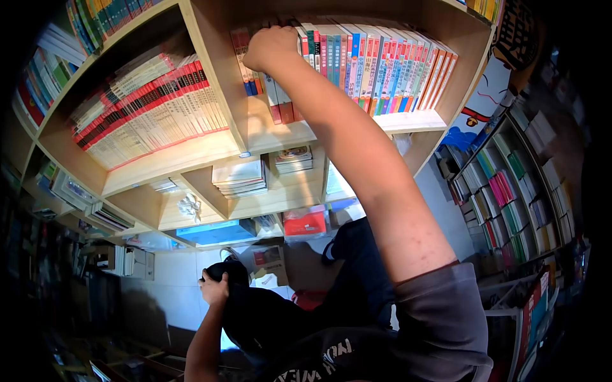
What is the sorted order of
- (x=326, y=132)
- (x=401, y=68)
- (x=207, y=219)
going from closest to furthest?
(x=326, y=132), (x=401, y=68), (x=207, y=219)

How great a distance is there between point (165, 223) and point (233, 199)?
14.87 inches

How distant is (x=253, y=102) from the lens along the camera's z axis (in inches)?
20.73

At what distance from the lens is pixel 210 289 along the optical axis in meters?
0.531

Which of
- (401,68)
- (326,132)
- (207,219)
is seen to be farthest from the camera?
(207,219)

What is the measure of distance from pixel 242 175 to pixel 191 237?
55.0cm

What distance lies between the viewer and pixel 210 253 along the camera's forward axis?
46.22 inches

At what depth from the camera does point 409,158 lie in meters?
0.723

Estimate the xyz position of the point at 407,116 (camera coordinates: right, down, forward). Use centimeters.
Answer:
(31.9, -22.3, 47.6)

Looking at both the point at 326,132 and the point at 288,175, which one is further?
the point at 288,175

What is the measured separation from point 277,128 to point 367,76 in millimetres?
252

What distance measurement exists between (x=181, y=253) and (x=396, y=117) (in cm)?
146.9

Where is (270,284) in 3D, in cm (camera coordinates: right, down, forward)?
(-15.2, 51.0, 100.0)

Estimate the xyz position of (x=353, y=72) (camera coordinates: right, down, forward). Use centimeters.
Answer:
(12.1, -26.1, 35.3)

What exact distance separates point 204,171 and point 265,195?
0.280m

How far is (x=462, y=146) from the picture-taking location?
0.925m

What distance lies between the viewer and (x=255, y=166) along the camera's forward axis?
27.74 inches

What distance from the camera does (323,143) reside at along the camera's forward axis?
26.2 cm

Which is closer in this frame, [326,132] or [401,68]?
[326,132]

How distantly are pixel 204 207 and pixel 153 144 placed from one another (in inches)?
16.10

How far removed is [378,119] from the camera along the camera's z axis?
47.2cm

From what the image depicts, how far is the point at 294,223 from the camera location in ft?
3.148
